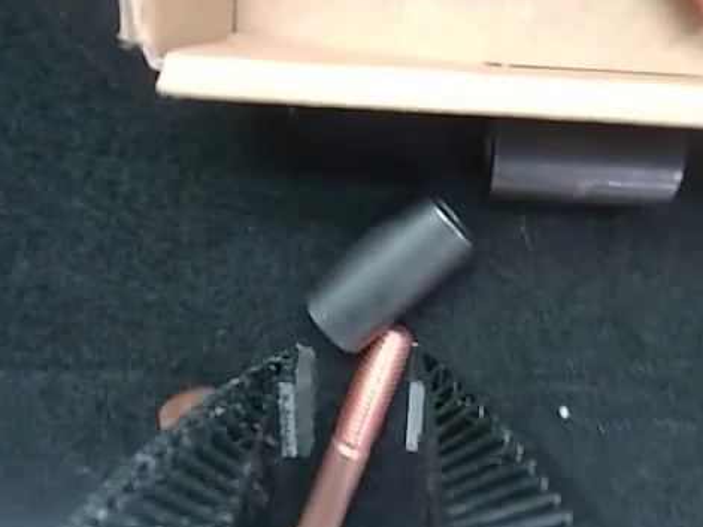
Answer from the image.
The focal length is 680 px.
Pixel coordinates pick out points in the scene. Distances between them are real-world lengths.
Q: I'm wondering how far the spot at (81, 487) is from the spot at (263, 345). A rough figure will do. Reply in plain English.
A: The real-world distance between the spot at (263, 345) and the spot at (81, 487) is approximately 71 millimeters.
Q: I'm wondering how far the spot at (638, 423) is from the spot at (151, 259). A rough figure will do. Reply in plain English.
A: The real-world distance between the spot at (151, 259) and the spot at (638, 423) is approximately 123 millimeters.
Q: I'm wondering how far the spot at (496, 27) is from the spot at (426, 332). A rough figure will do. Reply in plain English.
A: The real-world distance between the spot at (426, 332) and the spot at (496, 27) is approximately 70 millimeters.
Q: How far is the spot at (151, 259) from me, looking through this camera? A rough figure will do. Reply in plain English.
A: The spot at (151, 259) has a depth from the camera of 168 millimeters.
